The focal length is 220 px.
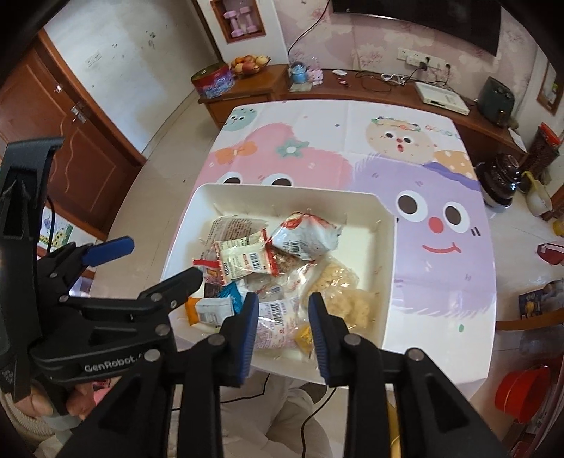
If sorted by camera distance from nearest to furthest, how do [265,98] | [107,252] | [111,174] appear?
1. [107,252]
2. [265,98]
3. [111,174]

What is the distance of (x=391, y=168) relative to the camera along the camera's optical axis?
14.87 inches

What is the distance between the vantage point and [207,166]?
1.606ft

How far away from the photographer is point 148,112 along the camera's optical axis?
5.265 ft

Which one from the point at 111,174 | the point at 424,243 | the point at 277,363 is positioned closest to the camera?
the point at 277,363

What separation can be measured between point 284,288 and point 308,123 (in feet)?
1.32

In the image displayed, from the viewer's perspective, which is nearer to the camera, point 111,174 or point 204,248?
point 204,248

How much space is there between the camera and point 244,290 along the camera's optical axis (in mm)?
302

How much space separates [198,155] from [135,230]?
778 millimetres

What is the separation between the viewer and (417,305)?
0.28m

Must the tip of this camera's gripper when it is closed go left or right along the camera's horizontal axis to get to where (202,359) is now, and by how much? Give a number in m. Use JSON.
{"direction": "left", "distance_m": 0.032}

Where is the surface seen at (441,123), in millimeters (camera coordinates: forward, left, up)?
(403, -434, 328)

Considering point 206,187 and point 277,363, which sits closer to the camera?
point 277,363

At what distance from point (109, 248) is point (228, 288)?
0.18m

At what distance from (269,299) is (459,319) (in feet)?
1.02

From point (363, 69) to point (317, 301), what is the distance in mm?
1624

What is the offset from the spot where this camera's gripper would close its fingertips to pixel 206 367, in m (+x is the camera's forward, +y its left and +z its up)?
(-0.063, 0.029, -0.009)

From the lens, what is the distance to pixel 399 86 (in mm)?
936

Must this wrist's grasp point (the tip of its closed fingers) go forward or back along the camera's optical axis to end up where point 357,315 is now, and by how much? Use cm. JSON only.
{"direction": "forward", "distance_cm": 12.3}

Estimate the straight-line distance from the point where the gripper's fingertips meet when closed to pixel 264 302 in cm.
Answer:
14.2

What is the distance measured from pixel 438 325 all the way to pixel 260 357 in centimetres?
27.7

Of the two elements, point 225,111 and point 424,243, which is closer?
point 424,243

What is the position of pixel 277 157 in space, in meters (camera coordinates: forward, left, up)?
(0.446, 0.011, 0.186)

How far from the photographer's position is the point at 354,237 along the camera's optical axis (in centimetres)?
34.0

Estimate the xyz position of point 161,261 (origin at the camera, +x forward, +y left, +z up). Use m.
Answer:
(1.226, 0.779, -0.122)

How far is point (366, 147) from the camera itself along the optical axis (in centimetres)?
41.0

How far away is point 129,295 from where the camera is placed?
3.927ft
